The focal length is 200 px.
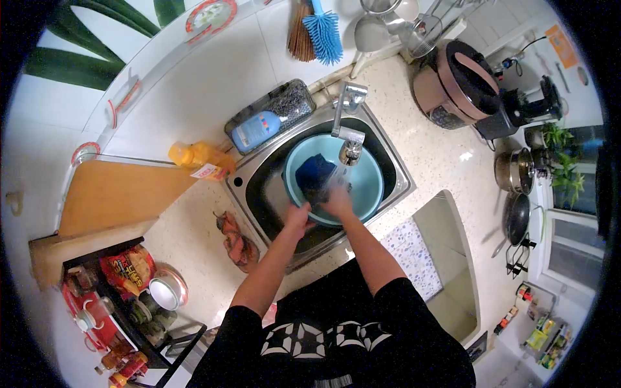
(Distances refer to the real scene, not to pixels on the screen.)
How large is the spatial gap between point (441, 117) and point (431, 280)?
5.008 feet

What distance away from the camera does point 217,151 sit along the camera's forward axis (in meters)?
0.573

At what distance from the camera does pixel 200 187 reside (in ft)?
2.051

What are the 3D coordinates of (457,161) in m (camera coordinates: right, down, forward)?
(0.613, -0.112, 0.628)

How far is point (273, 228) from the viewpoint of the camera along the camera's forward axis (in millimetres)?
830

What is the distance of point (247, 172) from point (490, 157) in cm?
103.2

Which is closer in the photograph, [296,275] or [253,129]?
[253,129]

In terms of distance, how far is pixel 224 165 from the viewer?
0.603 metres

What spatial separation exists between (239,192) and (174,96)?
0.406m

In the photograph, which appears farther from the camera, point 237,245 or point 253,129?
point 237,245

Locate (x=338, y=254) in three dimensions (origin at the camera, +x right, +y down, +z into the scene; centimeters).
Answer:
(11.1, 21.6, 63.8)

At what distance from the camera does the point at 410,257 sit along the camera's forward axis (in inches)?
55.56

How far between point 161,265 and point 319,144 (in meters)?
0.830

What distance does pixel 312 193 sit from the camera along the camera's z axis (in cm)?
73.1

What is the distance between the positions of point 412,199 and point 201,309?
93.4cm

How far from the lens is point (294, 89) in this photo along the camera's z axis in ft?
1.475

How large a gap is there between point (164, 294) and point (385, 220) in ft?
2.841

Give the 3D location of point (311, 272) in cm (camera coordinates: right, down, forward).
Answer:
(2.3, 28.2, 63.7)

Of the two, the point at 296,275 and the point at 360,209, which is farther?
the point at 360,209

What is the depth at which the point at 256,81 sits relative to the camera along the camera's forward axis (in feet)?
1.332

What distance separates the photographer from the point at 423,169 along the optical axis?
630 mm
